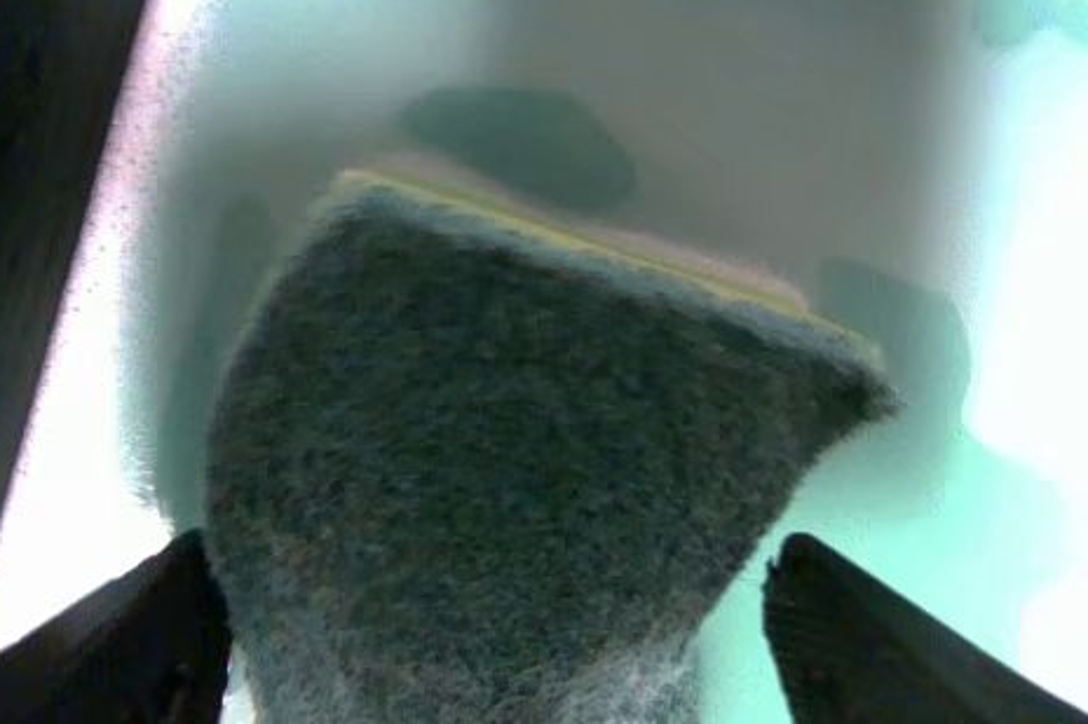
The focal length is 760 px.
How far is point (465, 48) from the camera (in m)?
0.098
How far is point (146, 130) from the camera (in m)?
0.095
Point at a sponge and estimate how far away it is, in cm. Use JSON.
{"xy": [533, 411], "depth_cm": 8.7}
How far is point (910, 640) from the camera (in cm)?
6.6
